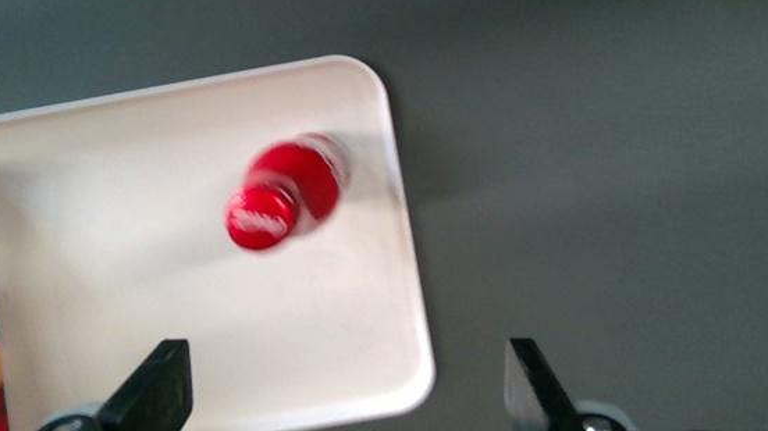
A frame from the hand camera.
How much approach distance remains between the fingertips and the cap @ 263,212? Measure in centimetres. -> 5.8
The cap @ 263,212, relative to the gripper: left side or right side? -> left
